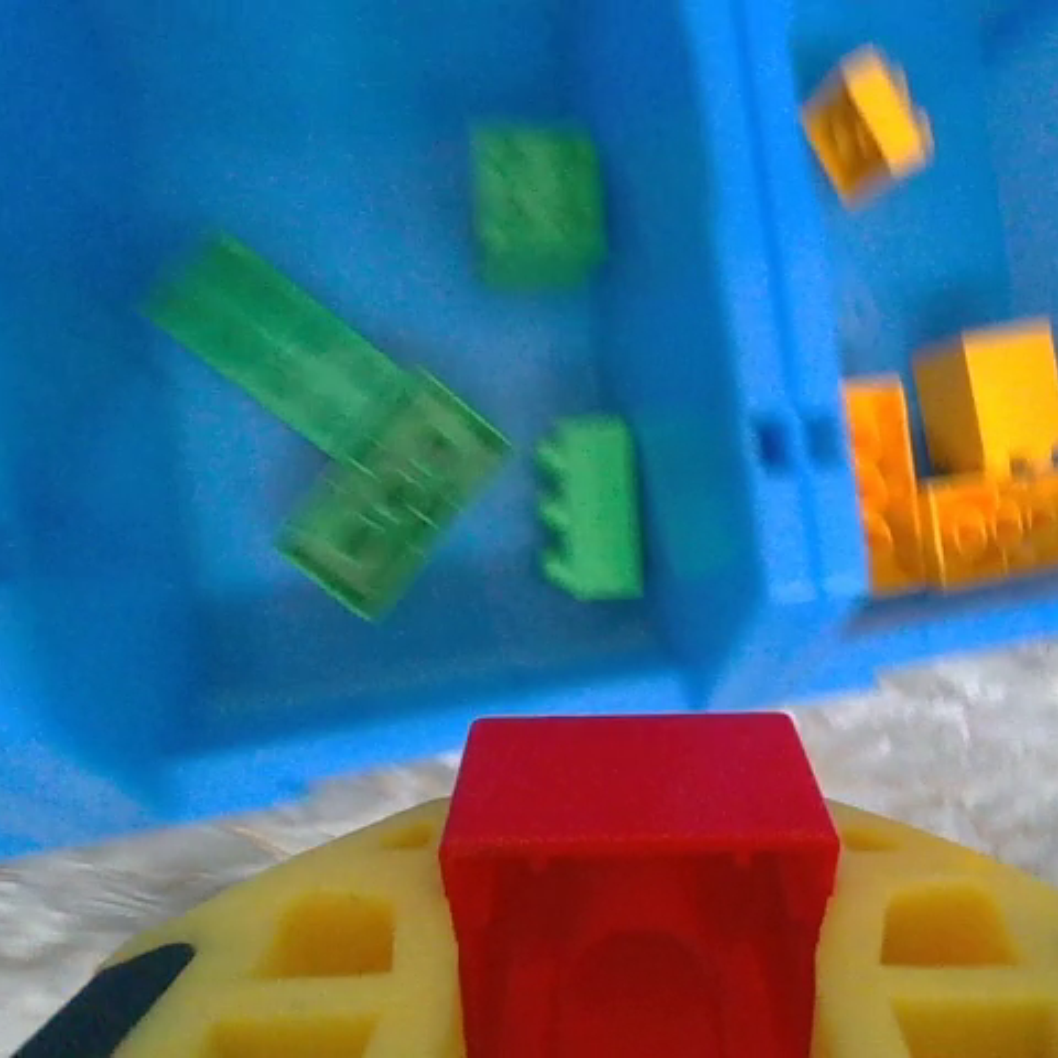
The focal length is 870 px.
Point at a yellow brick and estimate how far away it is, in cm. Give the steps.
Location: (988, 386)
Edges: (980, 331), (1004, 474)
Span in pixels = √((1004 − 980)² + (474 − 331)²) = 145 px
Physical span ≈ 4.5 cm
Distance = focal length × physical span ÷ span in pixels = 870 × 4.5 ÷ 145 = 27.0 cm
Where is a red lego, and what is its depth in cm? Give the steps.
Location: (640, 865)
Edges: (444, 886), (832, 886)
Span in pixels = 832 − 444 = 388 px
Physical span ≈ 2.8 cm
Distance = focal length × physical span ÷ span in pixels = 870 × 2.8 ÷ 388 = 6.3 cm
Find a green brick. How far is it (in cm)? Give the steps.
Location: (587, 457)
Edges: (585, 417), (594, 597)
Span in pixels = √((594 − 585)² + (597 − 417)²) = 180 px
Physical span ≈ 5.0 cm
Distance = focal length × physical span ÷ span in pixels = 870 × 5.0 ÷ 180 = 24.2 cm
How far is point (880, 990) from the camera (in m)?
0.06
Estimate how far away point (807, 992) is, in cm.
6.0
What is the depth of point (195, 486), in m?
0.25
